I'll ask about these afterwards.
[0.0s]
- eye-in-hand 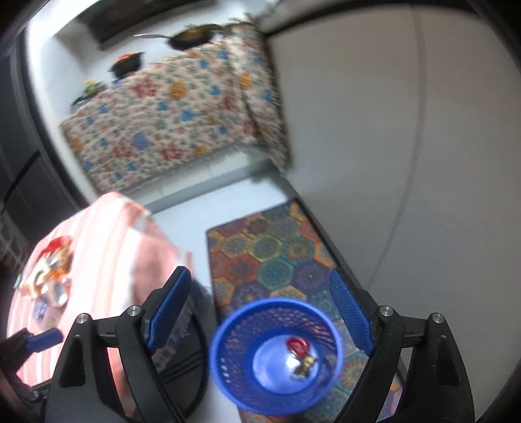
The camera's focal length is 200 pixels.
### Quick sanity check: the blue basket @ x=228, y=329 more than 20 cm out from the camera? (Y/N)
Y

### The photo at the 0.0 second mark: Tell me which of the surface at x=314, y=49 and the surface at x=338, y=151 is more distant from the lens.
the surface at x=338, y=151

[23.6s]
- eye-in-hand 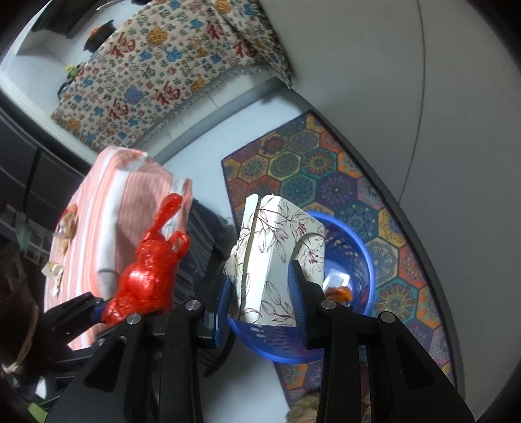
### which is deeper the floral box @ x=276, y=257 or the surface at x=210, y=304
the floral box @ x=276, y=257

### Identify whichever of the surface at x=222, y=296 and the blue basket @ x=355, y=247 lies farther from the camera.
the blue basket @ x=355, y=247

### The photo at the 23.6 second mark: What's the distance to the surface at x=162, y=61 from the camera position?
about 61.3 cm

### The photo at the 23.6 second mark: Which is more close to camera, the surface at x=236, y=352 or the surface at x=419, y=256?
the surface at x=419, y=256

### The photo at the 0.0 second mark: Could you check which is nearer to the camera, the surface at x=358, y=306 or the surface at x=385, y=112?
the surface at x=358, y=306

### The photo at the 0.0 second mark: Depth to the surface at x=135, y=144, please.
about 82.4 cm

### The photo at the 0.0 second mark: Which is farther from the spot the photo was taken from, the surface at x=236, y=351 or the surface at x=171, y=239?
the surface at x=171, y=239

